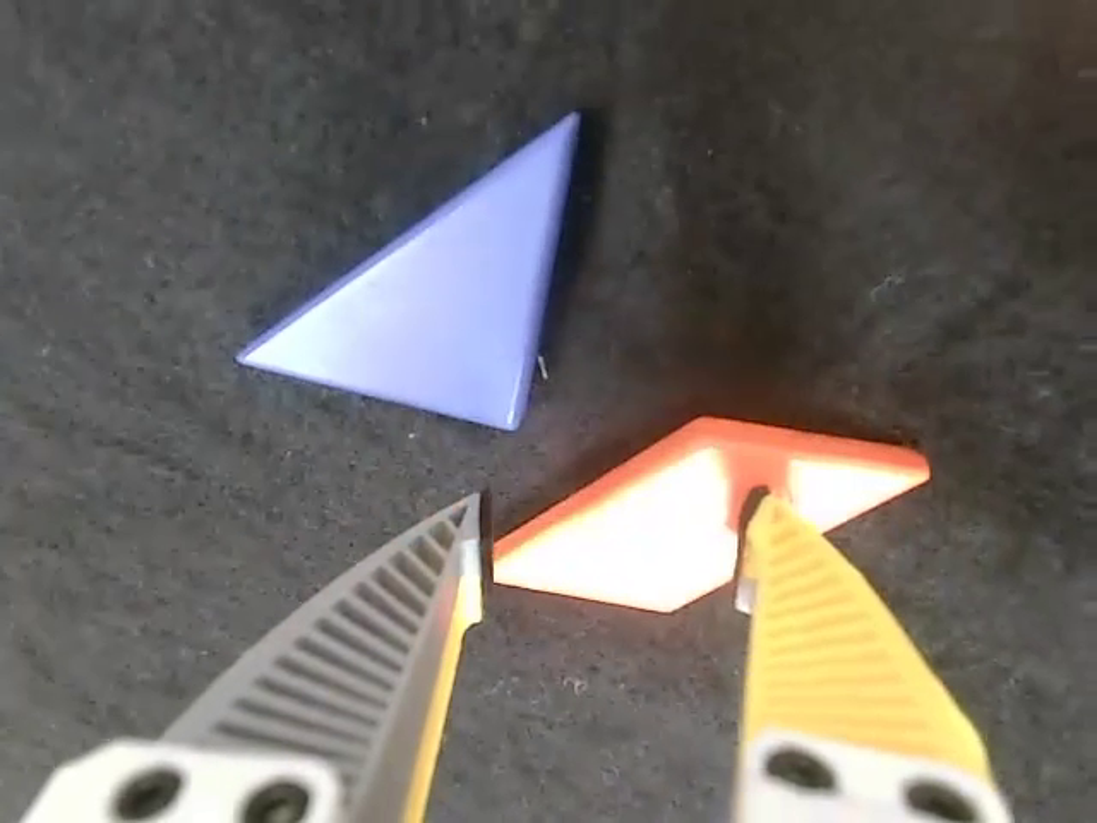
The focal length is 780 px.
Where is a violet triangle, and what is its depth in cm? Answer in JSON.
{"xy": [437, 300], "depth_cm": 12.5}
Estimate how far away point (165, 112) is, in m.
0.128
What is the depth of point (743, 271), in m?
0.117
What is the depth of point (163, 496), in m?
0.162
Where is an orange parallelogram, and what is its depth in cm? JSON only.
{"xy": [686, 522], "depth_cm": 12.9}
